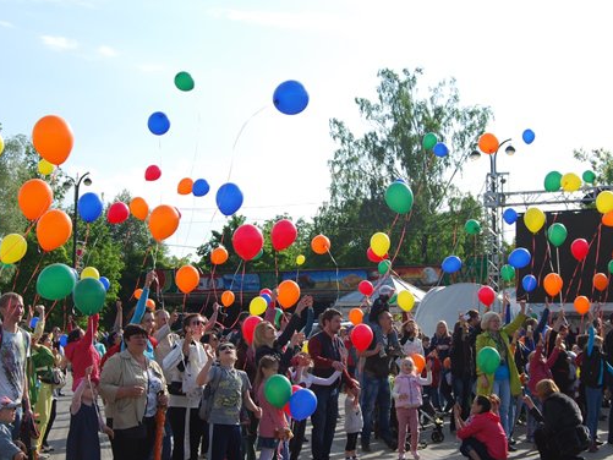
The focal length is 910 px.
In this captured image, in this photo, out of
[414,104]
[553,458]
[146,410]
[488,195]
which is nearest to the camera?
[146,410]

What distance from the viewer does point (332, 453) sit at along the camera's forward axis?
40.9 ft

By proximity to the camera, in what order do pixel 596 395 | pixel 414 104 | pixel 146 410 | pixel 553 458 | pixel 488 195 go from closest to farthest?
pixel 146 410 < pixel 553 458 < pixel 596 395 < pixel 488 195 < pixel 414 104

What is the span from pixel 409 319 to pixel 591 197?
55.6ft

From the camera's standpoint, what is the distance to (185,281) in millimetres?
12819

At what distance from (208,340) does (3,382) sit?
4.73 meters

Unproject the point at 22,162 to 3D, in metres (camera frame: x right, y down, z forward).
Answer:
(-14.29, -3.42, 46.01)

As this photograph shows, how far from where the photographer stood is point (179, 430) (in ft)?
30.3

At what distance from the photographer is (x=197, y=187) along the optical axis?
14474mm

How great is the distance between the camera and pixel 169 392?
9246 mm

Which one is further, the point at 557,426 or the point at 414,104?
the point at 414,104

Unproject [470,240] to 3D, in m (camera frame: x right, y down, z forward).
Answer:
(10.08, 0.64, 56.29)

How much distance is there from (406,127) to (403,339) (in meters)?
38.5

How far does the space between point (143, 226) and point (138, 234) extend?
3003 millimetres

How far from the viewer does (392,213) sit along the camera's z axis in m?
53.6

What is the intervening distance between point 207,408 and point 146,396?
685mm

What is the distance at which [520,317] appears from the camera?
1195cm

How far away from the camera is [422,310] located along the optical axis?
2748 centimetres

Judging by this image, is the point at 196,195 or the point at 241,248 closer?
the point at 241,248

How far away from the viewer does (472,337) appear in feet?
45.0

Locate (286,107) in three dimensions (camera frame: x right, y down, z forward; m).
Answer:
(-0.22, -1.41, 10.49)

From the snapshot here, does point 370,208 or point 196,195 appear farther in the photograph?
point 370,208

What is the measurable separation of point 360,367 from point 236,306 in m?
36.0
